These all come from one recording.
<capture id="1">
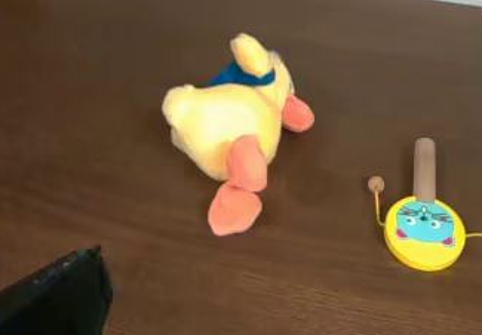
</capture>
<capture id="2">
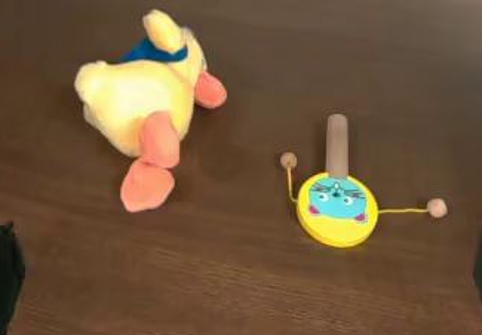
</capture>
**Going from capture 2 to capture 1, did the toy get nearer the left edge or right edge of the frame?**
right edge

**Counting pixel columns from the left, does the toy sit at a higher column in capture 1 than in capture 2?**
yes

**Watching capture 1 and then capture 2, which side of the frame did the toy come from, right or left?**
right

